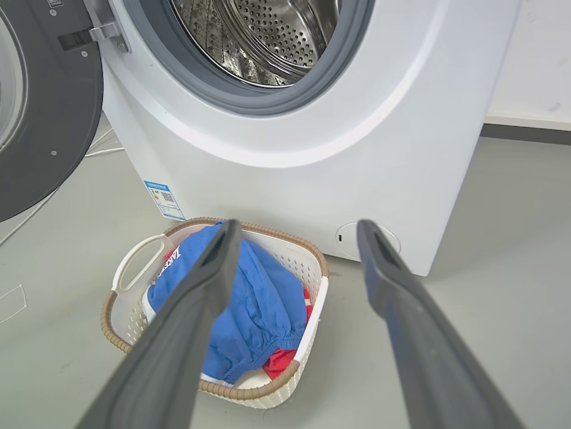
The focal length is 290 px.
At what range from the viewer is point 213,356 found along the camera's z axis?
42.6 centimetres

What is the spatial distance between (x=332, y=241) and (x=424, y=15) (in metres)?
0.367

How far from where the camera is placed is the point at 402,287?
80mm

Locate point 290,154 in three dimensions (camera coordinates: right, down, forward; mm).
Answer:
(7, -94, 457)

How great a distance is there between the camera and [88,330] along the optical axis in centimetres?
56.4

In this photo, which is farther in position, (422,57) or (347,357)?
(347,357)

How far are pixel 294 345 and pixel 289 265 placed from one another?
0.445 ft

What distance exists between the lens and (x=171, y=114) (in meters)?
0.503

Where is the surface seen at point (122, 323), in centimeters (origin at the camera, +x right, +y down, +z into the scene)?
(-23.4, 15.6, 42.5)

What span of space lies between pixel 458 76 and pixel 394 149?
106 millimetres

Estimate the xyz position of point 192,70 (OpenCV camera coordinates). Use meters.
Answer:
(-0.141, -0.217, 0.443)

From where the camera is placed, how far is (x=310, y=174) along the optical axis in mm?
455

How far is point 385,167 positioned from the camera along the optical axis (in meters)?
0.398

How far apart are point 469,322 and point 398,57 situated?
0.435 meters

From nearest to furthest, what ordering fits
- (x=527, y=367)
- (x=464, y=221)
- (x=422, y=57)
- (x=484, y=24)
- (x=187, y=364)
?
1. (x=187, y=364)
2. (x=484, y=24)
3. (x=422, y=57)
4. (x=527, y=367)
5. (x=464, y=221)

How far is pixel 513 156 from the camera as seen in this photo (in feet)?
2.578

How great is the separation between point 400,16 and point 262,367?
48.8 cm

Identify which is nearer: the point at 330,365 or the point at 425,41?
the point at 425,41

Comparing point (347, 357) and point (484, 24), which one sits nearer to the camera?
point (484, 24)

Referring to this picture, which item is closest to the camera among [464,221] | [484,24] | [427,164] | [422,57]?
[484,24]

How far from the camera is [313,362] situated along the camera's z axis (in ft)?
1.557

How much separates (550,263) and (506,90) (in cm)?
49.6

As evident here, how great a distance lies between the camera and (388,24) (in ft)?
0.979
